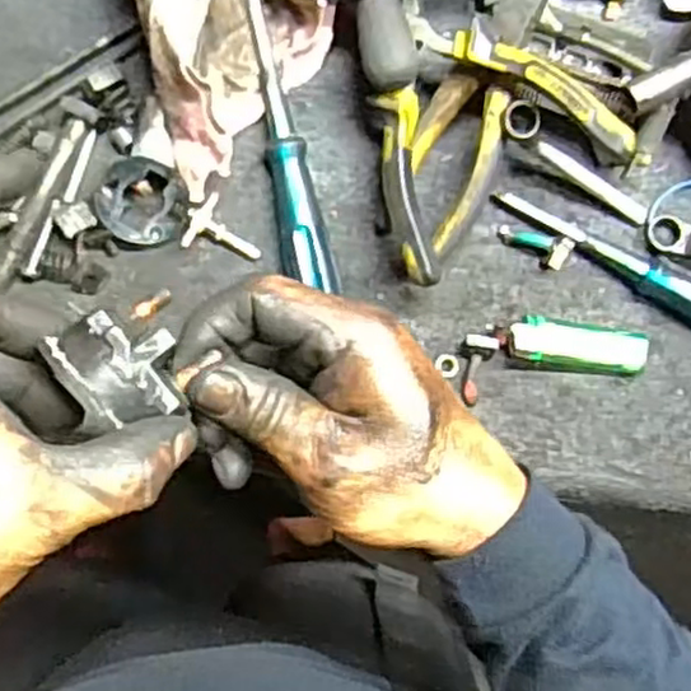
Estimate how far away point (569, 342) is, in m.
0.490
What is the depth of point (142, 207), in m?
0.455
